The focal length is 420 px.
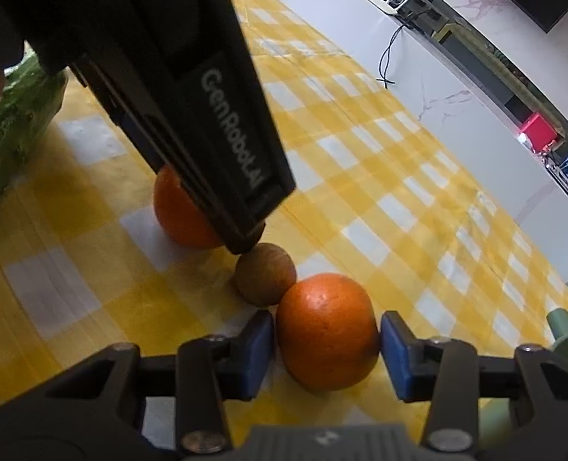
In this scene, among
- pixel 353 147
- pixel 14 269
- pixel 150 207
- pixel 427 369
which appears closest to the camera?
pixel 427 369

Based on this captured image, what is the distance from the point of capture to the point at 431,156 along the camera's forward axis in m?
0.41

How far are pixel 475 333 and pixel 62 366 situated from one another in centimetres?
24.5

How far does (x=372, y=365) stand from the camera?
139 mm

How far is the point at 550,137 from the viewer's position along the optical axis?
1.43 metres

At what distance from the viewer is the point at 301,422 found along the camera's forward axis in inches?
5.91

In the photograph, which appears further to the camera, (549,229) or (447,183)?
(549,229)

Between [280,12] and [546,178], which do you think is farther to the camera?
[546,178]

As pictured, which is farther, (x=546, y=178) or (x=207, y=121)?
(x=546, y=178)

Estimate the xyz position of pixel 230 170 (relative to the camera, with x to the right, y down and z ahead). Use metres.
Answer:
(-0.011, -0.012, 0.087)

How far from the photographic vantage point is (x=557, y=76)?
139.9 centimetres

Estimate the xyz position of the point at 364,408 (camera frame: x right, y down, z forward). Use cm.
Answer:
(3.4, 8.0, 17.4)

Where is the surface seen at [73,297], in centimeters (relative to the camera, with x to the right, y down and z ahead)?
(-7.8, 2.5, 14.0)

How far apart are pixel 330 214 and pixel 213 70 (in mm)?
190

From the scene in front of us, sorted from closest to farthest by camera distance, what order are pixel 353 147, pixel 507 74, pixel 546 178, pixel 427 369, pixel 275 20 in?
1. pixel 427 369
2. pixel 353 147
3. pixel 275 20
4. pixel 546 178
5. pixel 507 74

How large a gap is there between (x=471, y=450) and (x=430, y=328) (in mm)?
193

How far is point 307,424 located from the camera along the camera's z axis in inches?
6.01

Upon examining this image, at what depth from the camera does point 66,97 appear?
0.644 feet

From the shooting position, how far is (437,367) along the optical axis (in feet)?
0.31

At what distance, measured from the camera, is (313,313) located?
136mm

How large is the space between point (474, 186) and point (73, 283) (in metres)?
0.41

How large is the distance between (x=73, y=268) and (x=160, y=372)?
78 mm

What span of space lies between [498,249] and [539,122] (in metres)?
1.46
